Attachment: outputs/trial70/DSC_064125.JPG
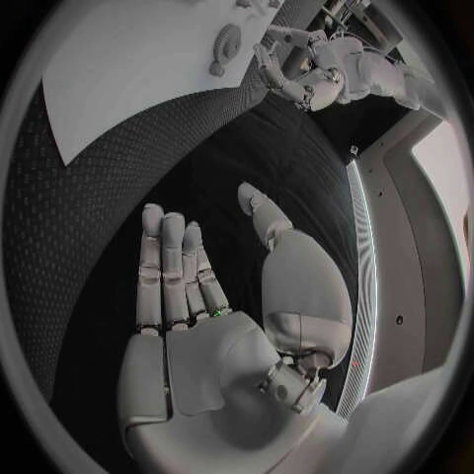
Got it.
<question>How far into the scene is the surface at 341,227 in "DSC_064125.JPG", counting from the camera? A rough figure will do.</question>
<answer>1.3 metres</answer>
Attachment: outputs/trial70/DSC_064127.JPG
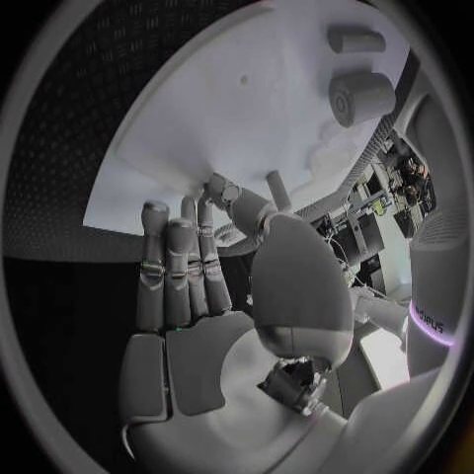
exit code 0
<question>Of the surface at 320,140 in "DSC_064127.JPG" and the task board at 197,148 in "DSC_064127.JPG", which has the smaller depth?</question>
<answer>The task board at 197,148 in "DSC_064127.JPG"</answer>
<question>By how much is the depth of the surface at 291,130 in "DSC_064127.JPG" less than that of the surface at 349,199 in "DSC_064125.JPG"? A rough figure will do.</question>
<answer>1.6 metres</answer>
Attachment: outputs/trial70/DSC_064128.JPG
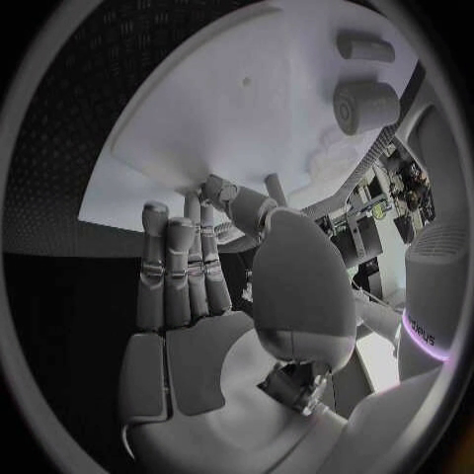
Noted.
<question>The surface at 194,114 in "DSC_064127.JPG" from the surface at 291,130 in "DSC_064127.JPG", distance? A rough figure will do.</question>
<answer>0.1 metres</answer>
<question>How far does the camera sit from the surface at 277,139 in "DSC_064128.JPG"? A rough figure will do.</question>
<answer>0.1 metres</answer>
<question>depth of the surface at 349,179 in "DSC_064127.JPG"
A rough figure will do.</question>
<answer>0.3 metres</answer>
